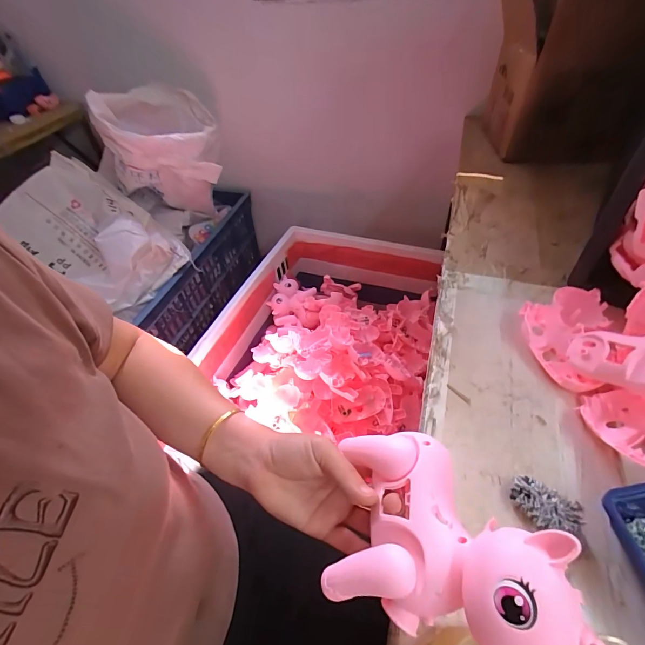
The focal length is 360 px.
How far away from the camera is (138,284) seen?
1.01m

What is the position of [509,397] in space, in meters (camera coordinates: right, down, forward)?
(0.216, 0.087, 0.411)

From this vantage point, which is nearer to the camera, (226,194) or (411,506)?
(411,506)

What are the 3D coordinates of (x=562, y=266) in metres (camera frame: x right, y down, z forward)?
(0.371, -0.087, 0.550)

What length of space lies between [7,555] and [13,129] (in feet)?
4.77

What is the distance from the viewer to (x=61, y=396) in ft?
0.65

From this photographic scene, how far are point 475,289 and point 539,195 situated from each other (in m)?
0.29

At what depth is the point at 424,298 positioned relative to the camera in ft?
3.48

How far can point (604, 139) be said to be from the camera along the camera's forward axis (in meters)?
0.70

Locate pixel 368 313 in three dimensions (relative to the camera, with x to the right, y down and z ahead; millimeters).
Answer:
(133, -26, 1025)

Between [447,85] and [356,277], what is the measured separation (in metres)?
0.59

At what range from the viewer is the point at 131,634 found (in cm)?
20.6

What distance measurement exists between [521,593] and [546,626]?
0.02 meters

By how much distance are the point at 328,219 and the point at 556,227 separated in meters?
0.97

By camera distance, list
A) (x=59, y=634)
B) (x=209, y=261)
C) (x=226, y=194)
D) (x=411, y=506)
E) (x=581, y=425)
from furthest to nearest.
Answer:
1. (x=226, y=194)
2. (x=209, y=261)
3. (x=581, y=425)
4. (x=411, y=506)
5. (x=59, y=634)

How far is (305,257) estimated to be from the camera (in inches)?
47.90

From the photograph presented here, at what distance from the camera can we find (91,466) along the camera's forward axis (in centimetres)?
19.7

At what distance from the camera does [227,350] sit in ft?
3.11

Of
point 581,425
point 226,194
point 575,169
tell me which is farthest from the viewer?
point 226,194

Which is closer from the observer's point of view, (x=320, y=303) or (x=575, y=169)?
(x=575, y=169)

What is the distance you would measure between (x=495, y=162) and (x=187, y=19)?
2.717ft

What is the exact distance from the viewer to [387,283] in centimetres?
117.9

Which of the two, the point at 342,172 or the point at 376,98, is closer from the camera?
the point at 376,98
